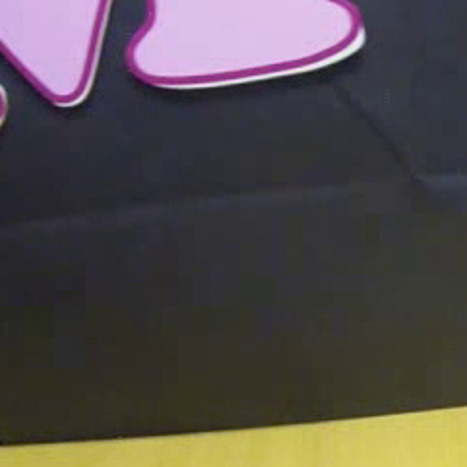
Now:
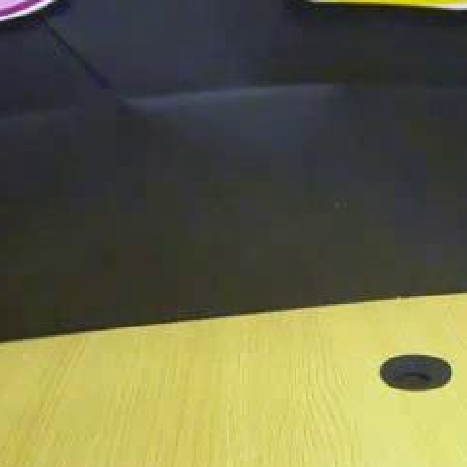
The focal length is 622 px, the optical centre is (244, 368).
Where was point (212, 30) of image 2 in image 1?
out of view
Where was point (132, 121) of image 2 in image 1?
[427, 198]
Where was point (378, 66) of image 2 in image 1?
out of view
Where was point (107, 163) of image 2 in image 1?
[396, 243]
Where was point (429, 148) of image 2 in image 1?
out of view
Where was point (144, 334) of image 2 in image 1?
[412, 423]
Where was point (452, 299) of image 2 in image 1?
out of view
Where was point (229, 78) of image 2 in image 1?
out of view
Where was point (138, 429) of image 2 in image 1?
out of view
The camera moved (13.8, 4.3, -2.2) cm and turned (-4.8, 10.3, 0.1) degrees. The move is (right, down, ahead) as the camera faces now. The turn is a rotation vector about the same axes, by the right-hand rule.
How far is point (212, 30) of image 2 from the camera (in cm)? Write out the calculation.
Same point in image 1: out of view, so can't triangulate
Depth ≈ 38.9 cm
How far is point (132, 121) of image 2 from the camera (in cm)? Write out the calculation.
Same point in image 1: (427, 198)
Lens distortion: too large to triangulate
Depth ≈ 43.3 cm
